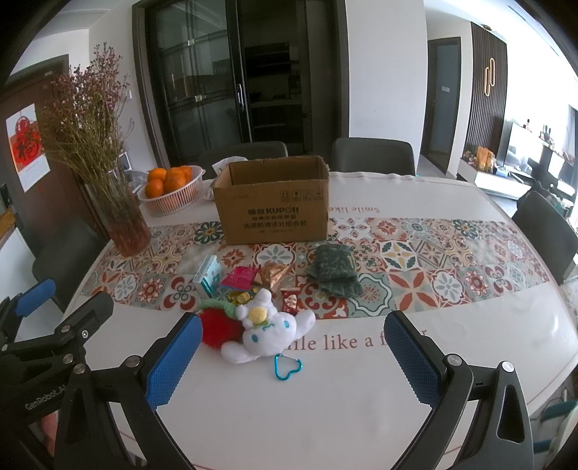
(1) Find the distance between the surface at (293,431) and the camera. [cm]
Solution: Somewhere near 22.8 centimetres.
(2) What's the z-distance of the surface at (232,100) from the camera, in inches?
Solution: The depth is 53.3 inches.
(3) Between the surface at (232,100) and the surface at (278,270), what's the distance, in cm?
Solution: My estimate is 154.7 centimetres.
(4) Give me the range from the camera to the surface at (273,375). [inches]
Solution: Looks like 11.6 inches.
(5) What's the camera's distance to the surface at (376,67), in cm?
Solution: About 104.3 centimetres.
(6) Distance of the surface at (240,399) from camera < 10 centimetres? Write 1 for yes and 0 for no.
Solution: 0
